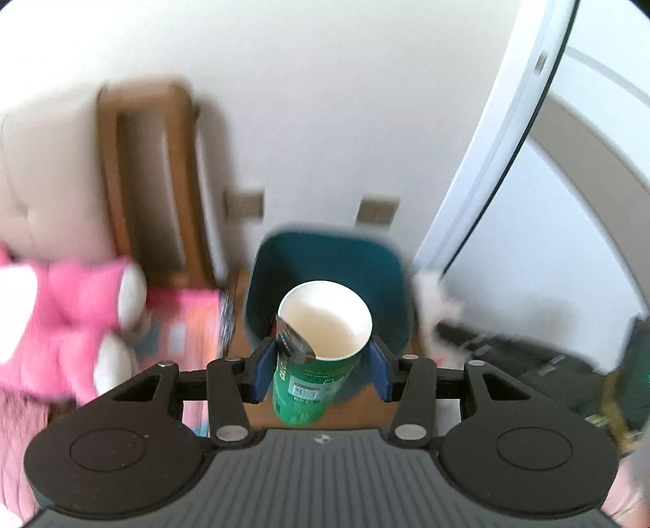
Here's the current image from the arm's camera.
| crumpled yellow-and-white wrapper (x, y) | Not in view. |
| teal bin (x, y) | [390, 280] |
